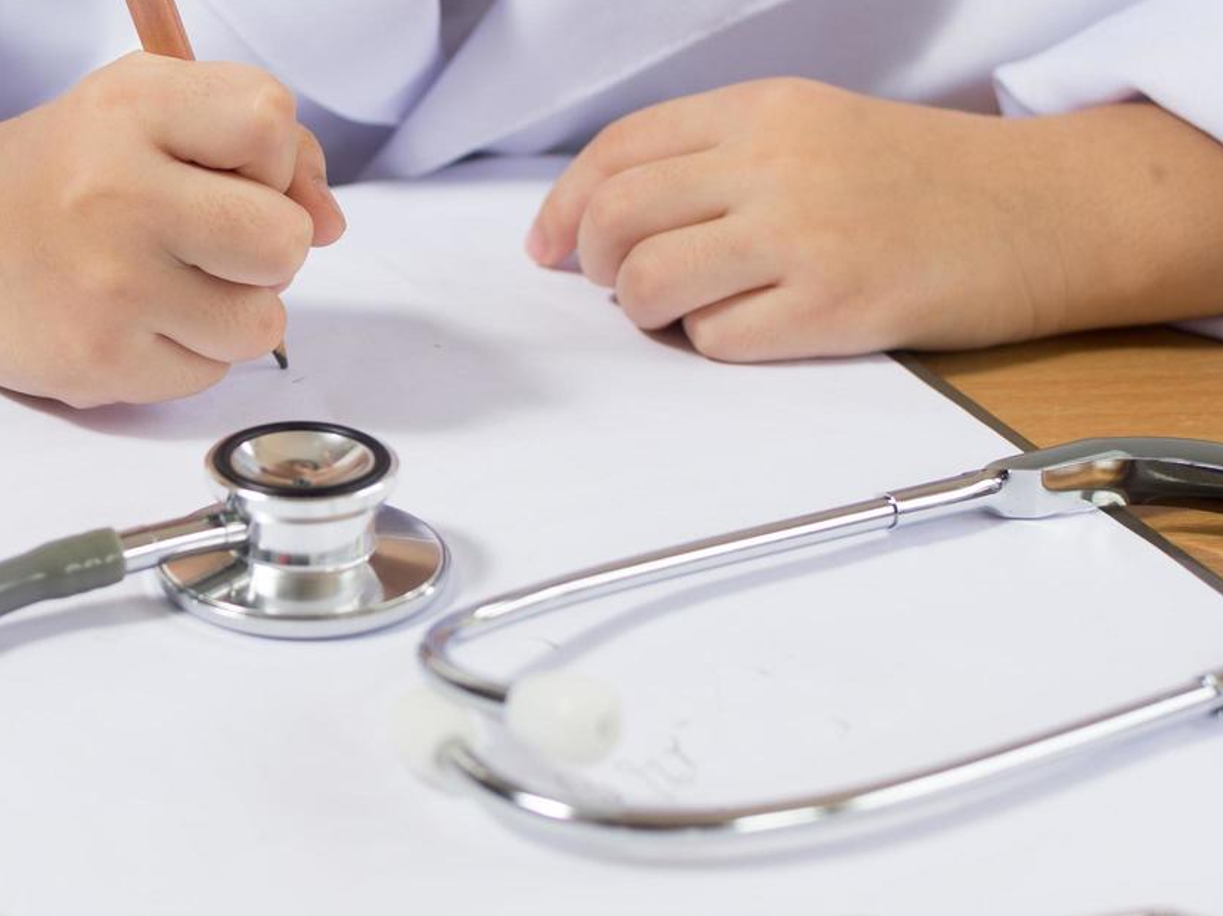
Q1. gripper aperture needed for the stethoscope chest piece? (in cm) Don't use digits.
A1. four centimetres

